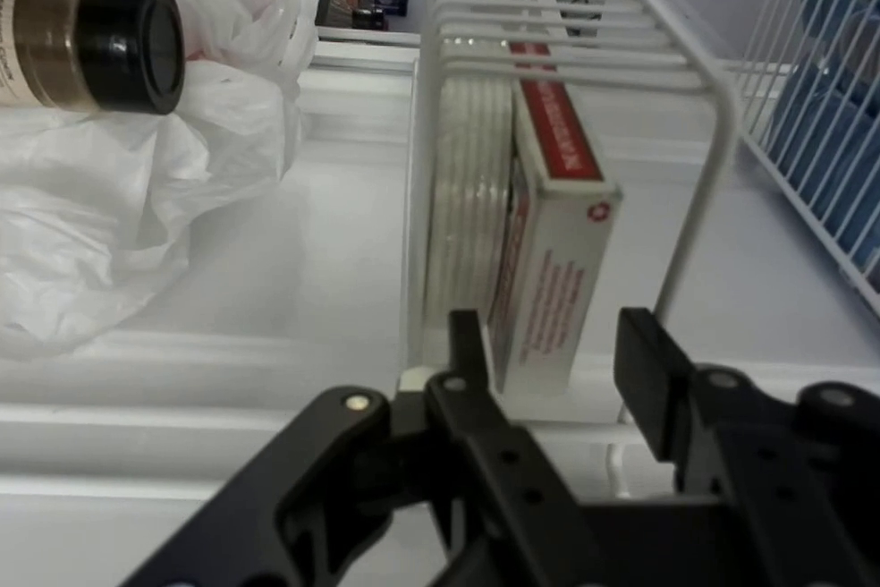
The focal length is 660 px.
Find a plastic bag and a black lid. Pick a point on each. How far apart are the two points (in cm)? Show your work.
Plastic bag: pixel (46, 199), depth ≈ 20.1 cm
Black lid: pixel (129, 26), depth ≈ 20.3 cm
Gap across the image ≈ 5.9 cm
Depth gap = 20.3 - 20.1 = 0.2 cm
Total distance = √(gap across the image² + depth gap²) = √(5.9² + 0.2²) = 5.9 cm
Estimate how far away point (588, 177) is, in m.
0.136
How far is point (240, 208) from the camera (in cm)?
30.7
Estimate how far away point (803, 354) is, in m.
0.263
